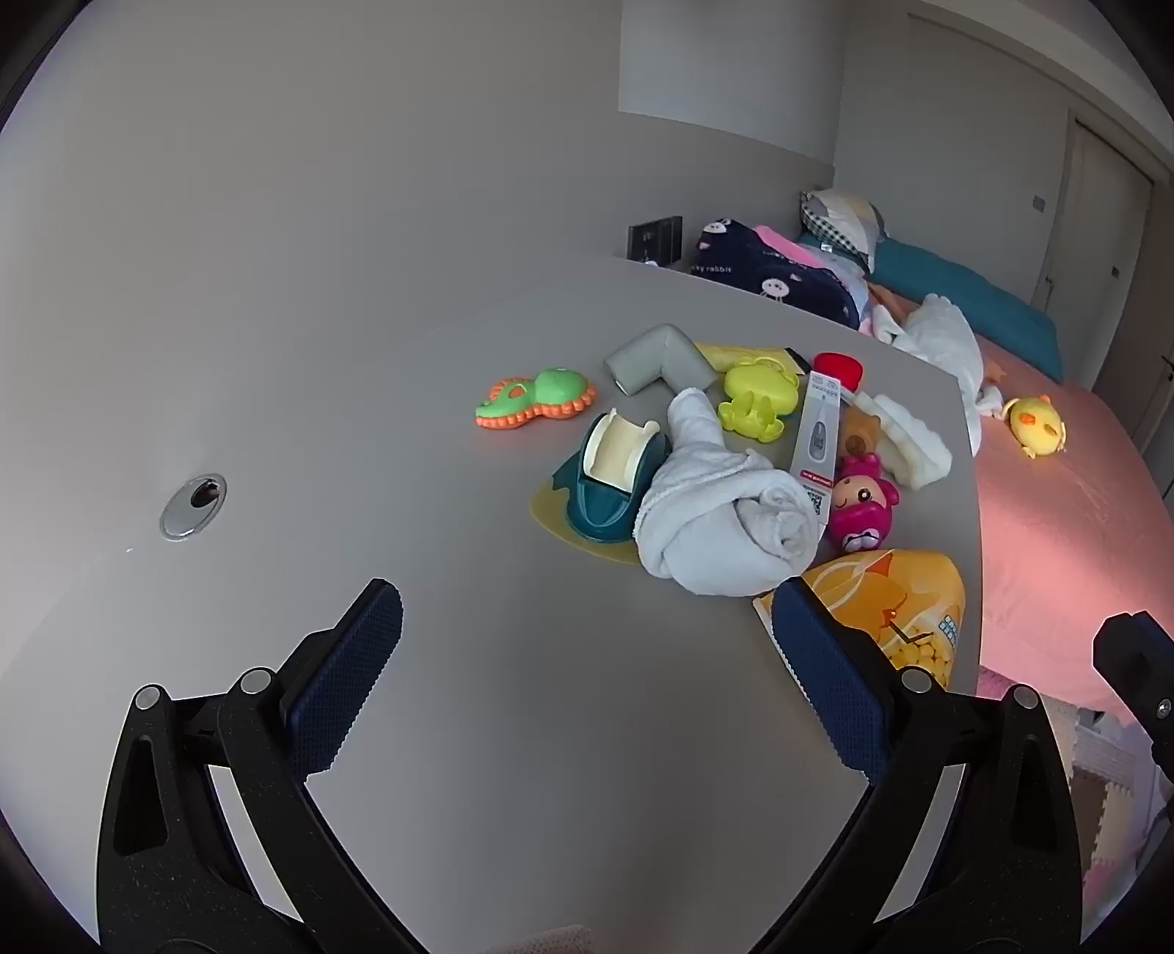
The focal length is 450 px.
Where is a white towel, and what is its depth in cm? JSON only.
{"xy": [723, 525], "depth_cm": 17.8}
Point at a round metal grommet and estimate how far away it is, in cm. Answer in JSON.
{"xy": [202, 492], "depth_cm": 23.6}
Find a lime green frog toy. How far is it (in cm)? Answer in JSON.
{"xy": [760, 389], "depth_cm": 29.5}
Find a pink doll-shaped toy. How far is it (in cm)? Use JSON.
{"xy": [866, 498], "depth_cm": 20.8}
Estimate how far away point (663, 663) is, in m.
0.180
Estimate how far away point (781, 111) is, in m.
0.964
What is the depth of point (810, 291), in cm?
62.3
